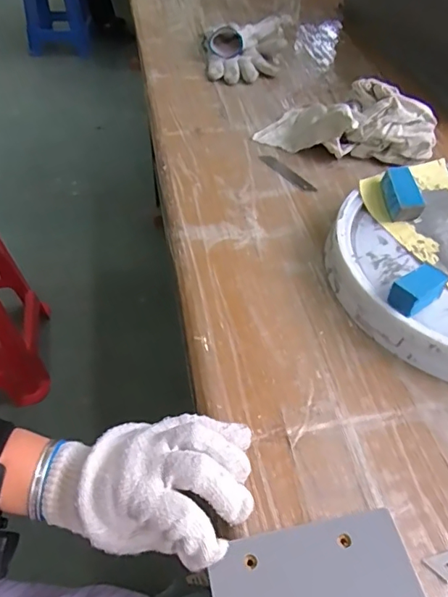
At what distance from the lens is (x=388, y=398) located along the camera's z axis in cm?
40.1

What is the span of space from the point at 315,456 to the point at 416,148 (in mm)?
452

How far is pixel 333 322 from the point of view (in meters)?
0.46

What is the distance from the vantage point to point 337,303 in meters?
0.47

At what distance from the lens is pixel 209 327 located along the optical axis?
45.0 centimetres

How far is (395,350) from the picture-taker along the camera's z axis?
0.43 meters

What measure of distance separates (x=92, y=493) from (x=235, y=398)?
0.463 feet

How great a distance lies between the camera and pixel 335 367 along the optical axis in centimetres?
42.1

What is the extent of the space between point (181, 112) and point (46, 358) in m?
1.00

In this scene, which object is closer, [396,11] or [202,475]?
[202,475]

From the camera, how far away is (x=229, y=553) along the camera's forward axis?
30.1 cm

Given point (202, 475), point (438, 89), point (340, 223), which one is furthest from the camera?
point (438, 89)

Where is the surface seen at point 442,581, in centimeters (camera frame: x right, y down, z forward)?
(14.4, 18.7, 30.7)

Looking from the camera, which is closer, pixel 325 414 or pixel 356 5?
pixel 325 414

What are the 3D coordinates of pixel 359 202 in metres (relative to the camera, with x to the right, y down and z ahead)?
(0.156, -0.110, 0.547)

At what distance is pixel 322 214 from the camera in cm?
57.4

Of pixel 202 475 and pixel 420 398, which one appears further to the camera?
pixel 420 398

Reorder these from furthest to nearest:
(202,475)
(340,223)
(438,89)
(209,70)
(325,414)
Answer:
1. (438,89)
2. (209,70)
3. (340,223)
4. (325,414)
5. (202,475)

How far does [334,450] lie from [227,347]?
0.13 m

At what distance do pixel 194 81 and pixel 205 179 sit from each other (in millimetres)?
298

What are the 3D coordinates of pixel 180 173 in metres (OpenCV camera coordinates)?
(-0.057, -0.164, 0.626)

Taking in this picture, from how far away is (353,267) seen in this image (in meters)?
0.45

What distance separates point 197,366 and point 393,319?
0.18 m
